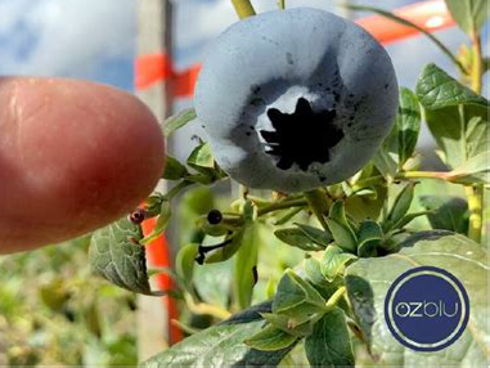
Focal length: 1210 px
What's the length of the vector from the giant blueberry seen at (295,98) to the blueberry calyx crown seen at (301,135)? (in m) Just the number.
0.005

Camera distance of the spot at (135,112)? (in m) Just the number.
0.141

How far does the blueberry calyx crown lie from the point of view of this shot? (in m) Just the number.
0.139

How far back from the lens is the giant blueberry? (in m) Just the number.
0.137

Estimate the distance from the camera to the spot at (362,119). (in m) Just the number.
0.137

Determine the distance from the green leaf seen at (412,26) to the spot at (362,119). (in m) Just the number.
0.063

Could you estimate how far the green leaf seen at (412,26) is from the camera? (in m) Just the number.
0.195

